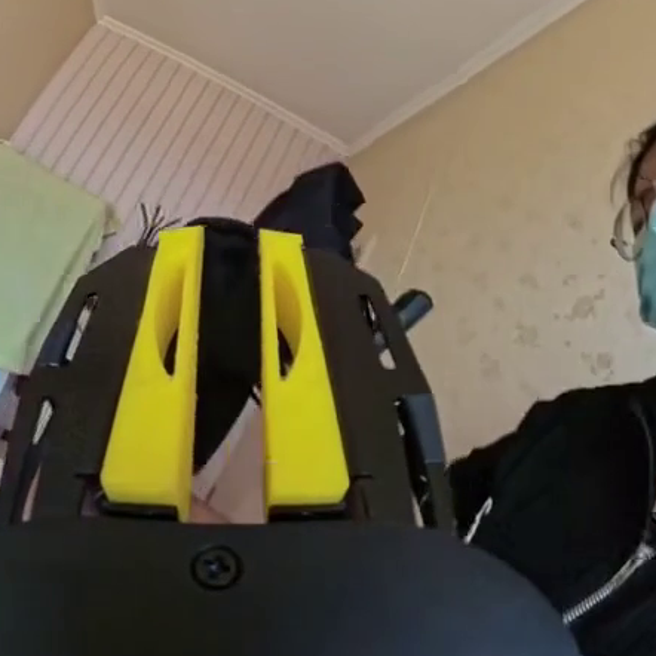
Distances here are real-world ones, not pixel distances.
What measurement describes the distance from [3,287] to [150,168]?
128.8 cm

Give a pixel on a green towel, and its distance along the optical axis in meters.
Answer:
(2, 248), 1.819 meters

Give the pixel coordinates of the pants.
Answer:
(227,346)

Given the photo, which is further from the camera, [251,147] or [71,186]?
[251,147]

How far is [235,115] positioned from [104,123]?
1003 mm

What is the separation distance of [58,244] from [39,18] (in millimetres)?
1348

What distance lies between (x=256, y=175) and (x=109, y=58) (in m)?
1.442

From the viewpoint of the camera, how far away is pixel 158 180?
2569 millimetres

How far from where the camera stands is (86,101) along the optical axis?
7.418 ft

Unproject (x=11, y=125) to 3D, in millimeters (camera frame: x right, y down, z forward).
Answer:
(-2018, -1251, 1946)

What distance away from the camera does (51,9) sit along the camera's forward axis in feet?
5.049

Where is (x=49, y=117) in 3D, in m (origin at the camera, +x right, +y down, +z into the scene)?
(-1.846, -1.373, 2.140)

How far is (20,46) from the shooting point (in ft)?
4.945

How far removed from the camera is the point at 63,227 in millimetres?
2035

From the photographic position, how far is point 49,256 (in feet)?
6.505

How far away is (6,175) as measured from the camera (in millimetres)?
1829

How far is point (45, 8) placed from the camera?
58.23 inches
